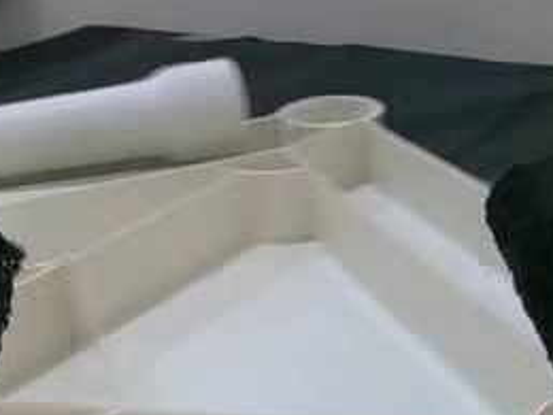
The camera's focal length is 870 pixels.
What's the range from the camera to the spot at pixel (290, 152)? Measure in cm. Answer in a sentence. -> In camera coordinates, the spot at pixel (290, 152) has a depth of 42.5 centimetres.
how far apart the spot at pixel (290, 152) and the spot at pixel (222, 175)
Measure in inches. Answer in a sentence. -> The direct distance between the spot at pixel (290, 152) and the spot at pixel (222, 175) works out to 1.6 inches.
